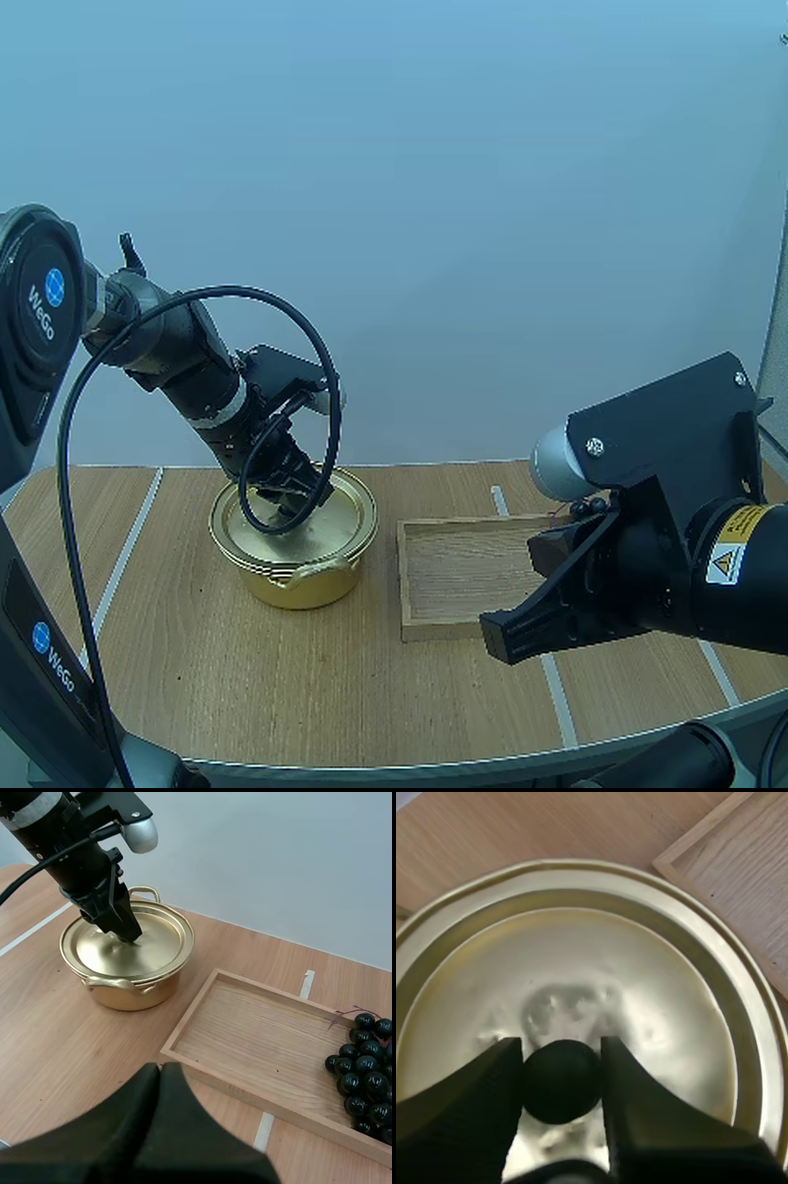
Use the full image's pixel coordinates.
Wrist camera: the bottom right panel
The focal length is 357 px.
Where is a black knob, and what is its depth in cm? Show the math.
Position in the image: (560, 1081)
Edge pixels: (561, 1040), (561, 1125)
Size in the image = 1125 − 1040 = 85 px
True size ≈ 2.7 cm
Depth = focal length × true size / size in the image = 357 × 2.7 / 85 = 11.3 cm
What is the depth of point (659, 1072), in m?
0.134
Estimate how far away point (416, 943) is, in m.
0.139
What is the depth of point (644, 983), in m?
0.141
